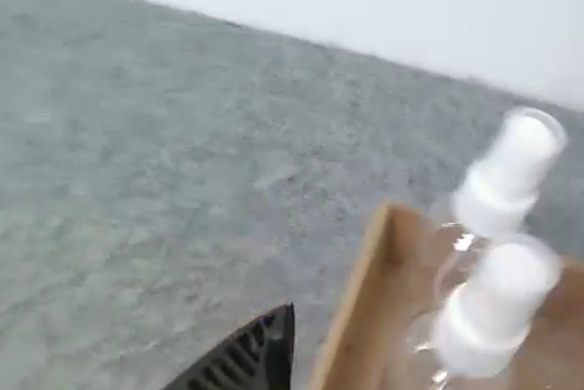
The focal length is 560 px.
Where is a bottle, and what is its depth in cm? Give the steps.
Position in the image: (489, 206)
Opposite edges: (462, 183), (517, 228)
Apparent span = sqrt((517 - 462)**2 + (228 - 183)**2) = 71 px
Actual span ~ 2.6 cm
Distance from the camera = focal length * actual span / apparent span = 560 * 2.6 / 71 = 20.5 cm
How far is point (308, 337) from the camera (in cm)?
29.4
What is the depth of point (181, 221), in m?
0.324
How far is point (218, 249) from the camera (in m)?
0.317
